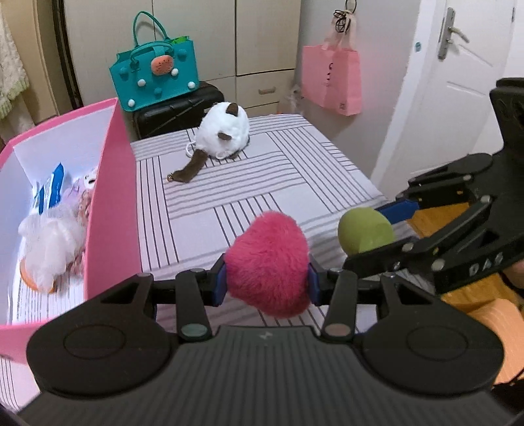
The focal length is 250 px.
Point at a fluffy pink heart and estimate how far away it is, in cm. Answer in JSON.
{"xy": [269, 262], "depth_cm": 13.0}
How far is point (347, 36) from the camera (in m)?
0.759
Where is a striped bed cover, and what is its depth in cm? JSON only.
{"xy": [295, 183], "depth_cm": 32.1}
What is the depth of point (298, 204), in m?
0.295
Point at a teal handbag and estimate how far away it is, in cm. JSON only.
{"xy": [154, 75], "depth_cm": 69.5}
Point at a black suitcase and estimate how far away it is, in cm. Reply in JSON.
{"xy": [177, 111], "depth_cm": 80.2}
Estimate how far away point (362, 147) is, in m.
0.954
